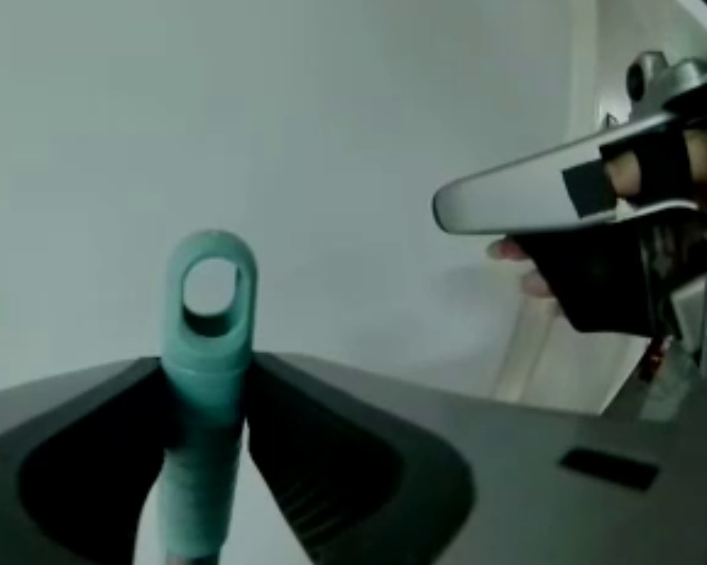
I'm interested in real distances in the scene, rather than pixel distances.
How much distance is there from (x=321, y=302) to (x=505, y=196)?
17.9 cm

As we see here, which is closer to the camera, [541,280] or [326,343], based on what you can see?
[541,280]

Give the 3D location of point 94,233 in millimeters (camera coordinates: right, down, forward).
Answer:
(-143, -21, 173)

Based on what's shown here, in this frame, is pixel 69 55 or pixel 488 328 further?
pixel 488 328

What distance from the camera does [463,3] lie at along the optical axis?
31.1cm

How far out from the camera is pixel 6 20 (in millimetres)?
96

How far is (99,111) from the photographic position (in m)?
0.149

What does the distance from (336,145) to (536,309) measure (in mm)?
517

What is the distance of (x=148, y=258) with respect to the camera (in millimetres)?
200

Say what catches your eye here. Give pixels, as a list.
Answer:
- mop (211, 309)

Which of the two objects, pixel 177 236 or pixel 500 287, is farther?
pixel 500 287

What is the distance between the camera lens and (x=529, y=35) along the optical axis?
1.339ft

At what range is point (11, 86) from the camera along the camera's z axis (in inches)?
4.42

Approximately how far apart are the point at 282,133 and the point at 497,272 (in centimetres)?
36.5

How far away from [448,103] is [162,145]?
267mm

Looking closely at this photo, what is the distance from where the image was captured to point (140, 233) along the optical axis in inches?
7.52

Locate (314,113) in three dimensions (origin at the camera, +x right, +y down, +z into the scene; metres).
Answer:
(-0.022, -0.115, 0.239)

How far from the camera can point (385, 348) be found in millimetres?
388
